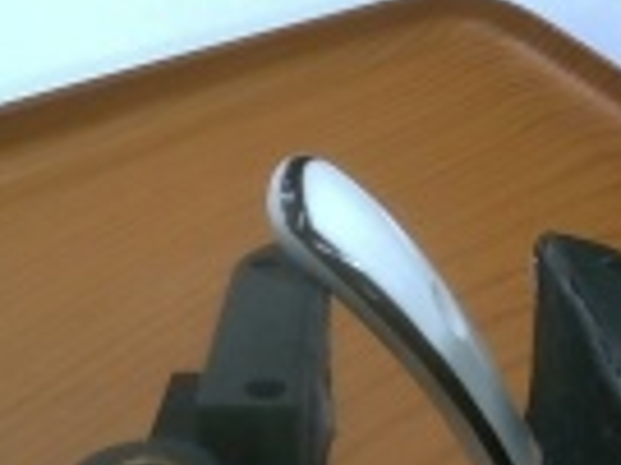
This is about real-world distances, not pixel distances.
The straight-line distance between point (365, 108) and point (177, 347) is twelve centimetres.
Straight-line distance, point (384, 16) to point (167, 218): fourteen centimetres.
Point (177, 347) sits twenty centimetres from the camera.
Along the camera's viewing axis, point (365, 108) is twenty-nine centimetres out.
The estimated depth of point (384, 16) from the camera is thirty-three centimetres.
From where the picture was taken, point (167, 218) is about twenty-three centimetres away.
